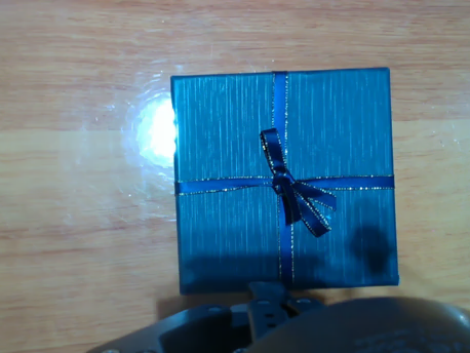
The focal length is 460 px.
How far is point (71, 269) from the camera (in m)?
0.390
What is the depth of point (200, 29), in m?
0.394
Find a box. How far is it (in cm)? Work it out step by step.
Pixel: (284, 159)
Edge pixels: (175, 185), (392, 176)
Span in pixels = √((392 - 175)² + (185 - 176)²) = 217 px
Physical span ≈ 14.8 cm
Distance from the camera = focal length × physical span / span in pixels = 460 × 14.8 / 217 = 31.4 cm
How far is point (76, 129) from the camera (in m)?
0.391
